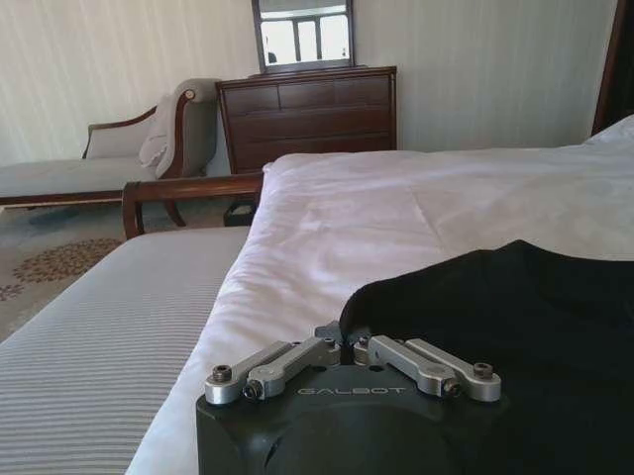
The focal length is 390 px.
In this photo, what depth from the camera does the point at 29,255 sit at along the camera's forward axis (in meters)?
2.33

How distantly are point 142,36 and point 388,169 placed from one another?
8.959 ft

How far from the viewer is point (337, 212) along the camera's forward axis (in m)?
0.73

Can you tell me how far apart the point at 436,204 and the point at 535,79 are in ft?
9.23

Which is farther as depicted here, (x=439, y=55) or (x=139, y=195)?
(x=439, y=55)

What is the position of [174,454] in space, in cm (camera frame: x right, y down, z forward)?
(-10.4, 15.4, 28.2)

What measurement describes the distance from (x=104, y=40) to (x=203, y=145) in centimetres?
112.0

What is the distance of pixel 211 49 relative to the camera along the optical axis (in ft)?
9.37

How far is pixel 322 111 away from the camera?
253.6cm

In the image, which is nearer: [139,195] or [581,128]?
[139,195]

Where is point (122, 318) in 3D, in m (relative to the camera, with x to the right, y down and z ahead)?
(-0.394, 0.150, 0.781)

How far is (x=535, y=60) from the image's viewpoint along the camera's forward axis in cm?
281.1

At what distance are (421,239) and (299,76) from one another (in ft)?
7.19

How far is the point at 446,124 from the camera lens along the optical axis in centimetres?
300.9

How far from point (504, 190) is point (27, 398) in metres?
0.88

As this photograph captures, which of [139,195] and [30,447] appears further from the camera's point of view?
[139,195]

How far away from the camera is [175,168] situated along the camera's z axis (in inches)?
97.25

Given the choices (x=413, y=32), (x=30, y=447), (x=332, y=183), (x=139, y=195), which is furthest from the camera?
(x=413, y=32)

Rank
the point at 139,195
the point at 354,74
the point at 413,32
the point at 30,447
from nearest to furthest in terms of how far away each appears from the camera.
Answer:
1. the point at 30,447
2. the point at 139,195
3. the point at 354,74
4. the point at 413,32

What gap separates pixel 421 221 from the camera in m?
0.63

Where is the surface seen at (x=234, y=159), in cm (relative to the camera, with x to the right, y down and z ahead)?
(-57.6, -57.5, 267.8)

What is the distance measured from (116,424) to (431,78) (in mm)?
2992

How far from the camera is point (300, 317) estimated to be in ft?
1.46
